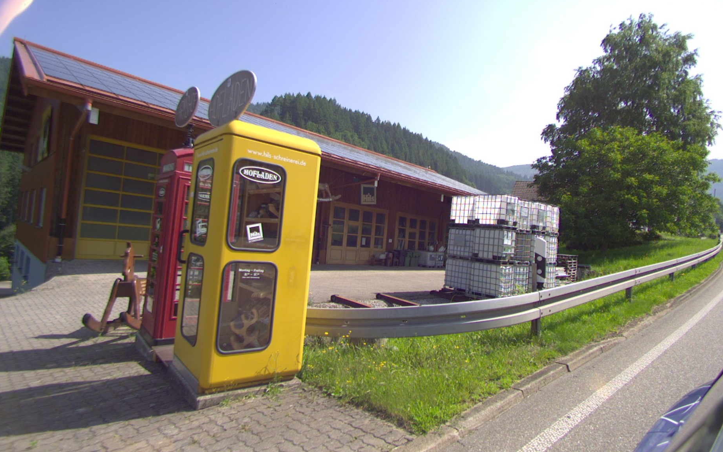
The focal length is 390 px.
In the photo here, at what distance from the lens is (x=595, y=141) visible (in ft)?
90.9

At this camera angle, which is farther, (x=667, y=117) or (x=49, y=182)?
(x=667, y=117)

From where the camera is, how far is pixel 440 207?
100 feet

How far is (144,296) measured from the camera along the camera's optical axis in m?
10.1

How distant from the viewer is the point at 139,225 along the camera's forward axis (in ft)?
52.0

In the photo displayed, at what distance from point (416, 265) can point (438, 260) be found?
1.81 m

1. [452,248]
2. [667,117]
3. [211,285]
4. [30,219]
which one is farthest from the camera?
[667,117]

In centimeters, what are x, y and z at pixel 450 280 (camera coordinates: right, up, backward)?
(337, -197, -1486)

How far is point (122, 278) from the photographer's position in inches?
250

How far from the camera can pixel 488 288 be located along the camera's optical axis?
13.5m

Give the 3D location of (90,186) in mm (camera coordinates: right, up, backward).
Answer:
(-10212, 1418, -14671)

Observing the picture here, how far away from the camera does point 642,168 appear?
2689 cm

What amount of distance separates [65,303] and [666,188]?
96.9ft

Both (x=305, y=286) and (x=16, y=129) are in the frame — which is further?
(x=16, y=129)

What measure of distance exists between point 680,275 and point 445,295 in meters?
7.13

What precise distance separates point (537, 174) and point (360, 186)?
583 inches

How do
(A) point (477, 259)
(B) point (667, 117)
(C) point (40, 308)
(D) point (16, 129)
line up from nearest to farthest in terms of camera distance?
(C) point (40, 308) < (A) point (477, 259) < (D) point (16, 129) < (B) point (667, 117)

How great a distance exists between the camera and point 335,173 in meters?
22.8

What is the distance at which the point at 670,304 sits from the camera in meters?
7.60

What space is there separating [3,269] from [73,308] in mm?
32098

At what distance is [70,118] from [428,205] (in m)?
22.0

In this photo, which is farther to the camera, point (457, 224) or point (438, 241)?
point (438, 241)

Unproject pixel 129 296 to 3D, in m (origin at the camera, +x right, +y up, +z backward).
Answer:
(-3.82, -1.11, -6.41)
